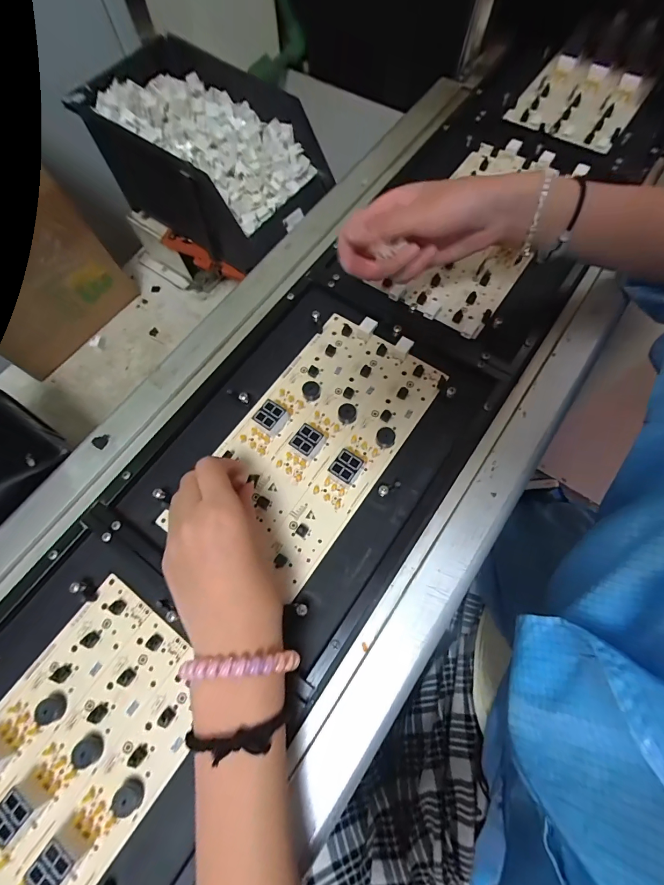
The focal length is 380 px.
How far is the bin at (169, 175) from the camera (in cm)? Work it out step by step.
Edge pixels: (108, 68), (282, 238)
Real size ≈ 28.3 cm
Size in pixels = sqrt((282 - 108)^2 + (238 - 68)^2) = 243 px
Depth = focal length * real size / size in pixels = 380 * 28.3 / 243 = 44.3 cm
